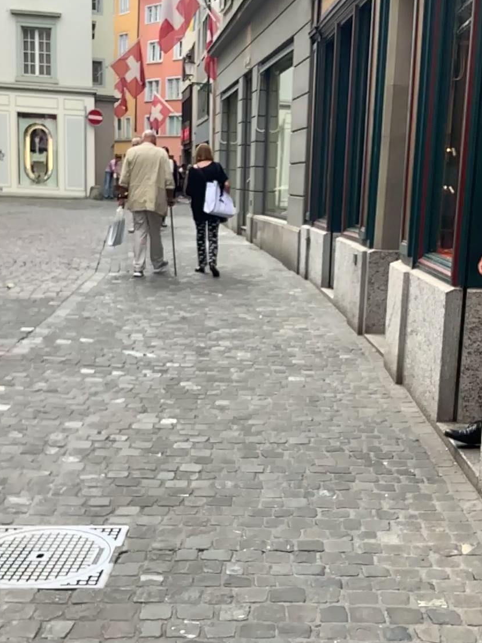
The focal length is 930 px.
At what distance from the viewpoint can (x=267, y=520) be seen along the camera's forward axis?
11.4 feet

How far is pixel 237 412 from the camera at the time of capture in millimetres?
4938

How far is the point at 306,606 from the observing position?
9.06 ft

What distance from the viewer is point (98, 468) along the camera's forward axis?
4.04 meters

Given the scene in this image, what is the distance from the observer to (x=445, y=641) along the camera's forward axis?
2555 mm

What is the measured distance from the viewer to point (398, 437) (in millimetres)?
4550

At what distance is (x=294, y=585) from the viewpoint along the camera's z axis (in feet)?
9.56

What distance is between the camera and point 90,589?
289 cm
